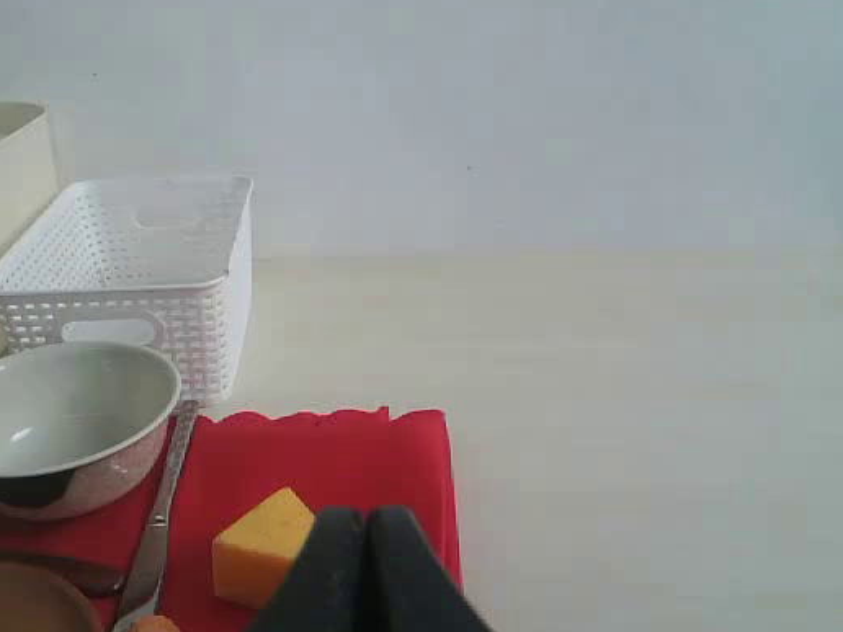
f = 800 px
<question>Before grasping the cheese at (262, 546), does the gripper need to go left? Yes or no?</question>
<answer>Yes</answer>
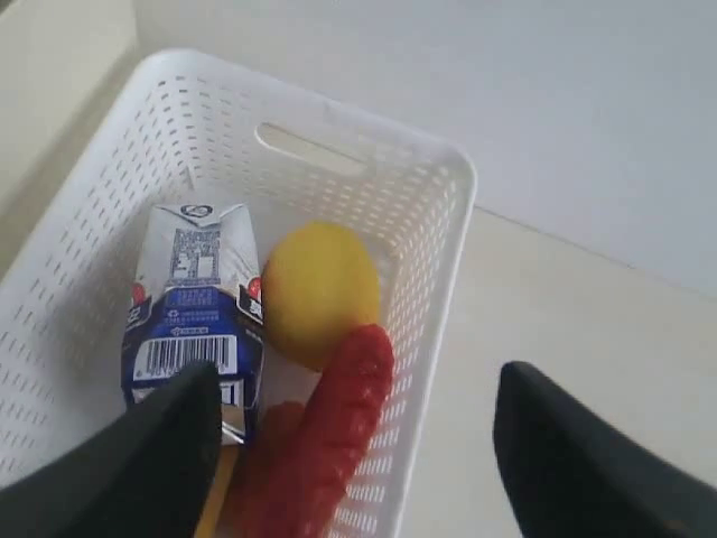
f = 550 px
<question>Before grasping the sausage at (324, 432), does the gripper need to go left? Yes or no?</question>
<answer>Yes</answer>
